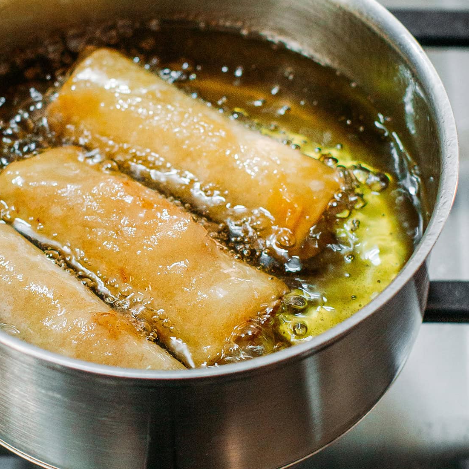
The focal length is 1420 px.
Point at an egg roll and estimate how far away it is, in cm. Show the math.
Location: (141, 250)
Endpoints: (8, 165), (265, 319)
Apparent size = sqrt((265 - 8)**2 + (319 - 165)**2) = 300 px
Real size ~ 9.4 cm
Depth = focal length * real size / apparent size = 1420 * 9.4 / 300 = 44.5 cm
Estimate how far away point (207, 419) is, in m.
0.376
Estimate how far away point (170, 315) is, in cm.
43.4
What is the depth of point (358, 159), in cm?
48.0
